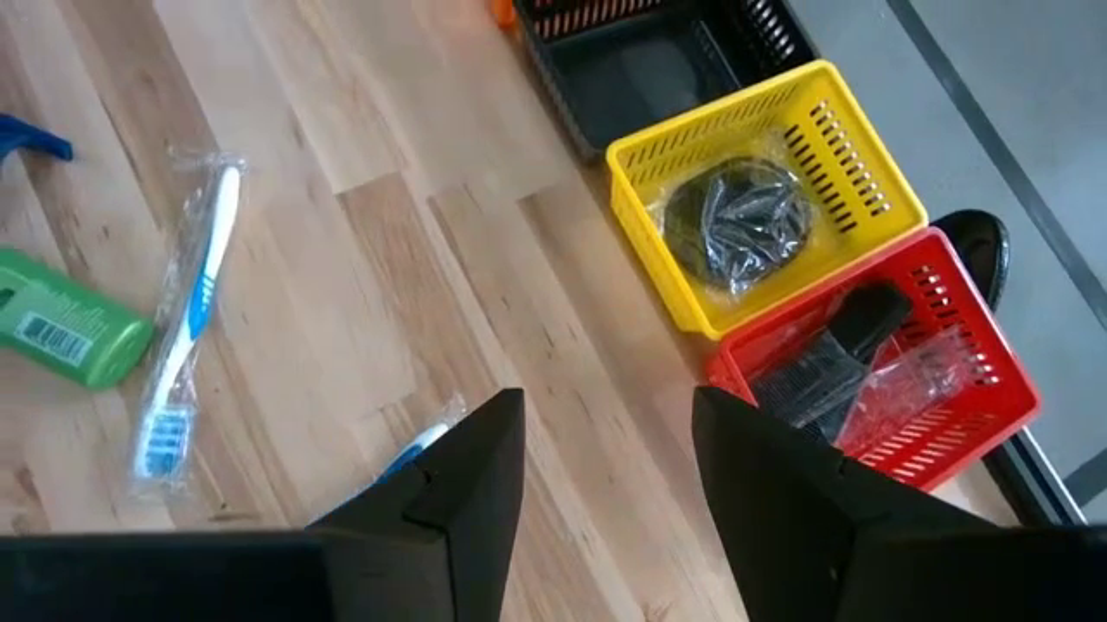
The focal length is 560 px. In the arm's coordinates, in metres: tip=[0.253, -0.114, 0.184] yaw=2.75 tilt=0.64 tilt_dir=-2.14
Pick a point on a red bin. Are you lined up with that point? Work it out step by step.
Red bin: at (883, 374)
Going straight down, the gripper lands at: (533, 441)
Offset right in the picture ~ 0.197 m
Offset up in the picture ~ 0.038 m
Picture right, in the arm's axes = (cos(yaw), sin(yaw)) = (cos(2.75), sin(2.75)) = (-0.924, 0.382)
Picture up, in the arm's axes = (-sin(yaw), cos(yaw)) = (-0.382, -0.924)
Move = offset right * picture right + offset up * picture up = 0.197 * (-0.924, 0.382) + 0.038 * (-0.382, -0.924) = (-0.197, 0.040) m
Target = tip + move = (0.253, -0.114) + (-0.197, 0.040) = (0.056, -0.074) m
Length of the move = sqrt((-0.197)**2 + 0.040**2) = 0.201 m
Lined up (within 0.02 m)? 0.201 >= 0.02, so no
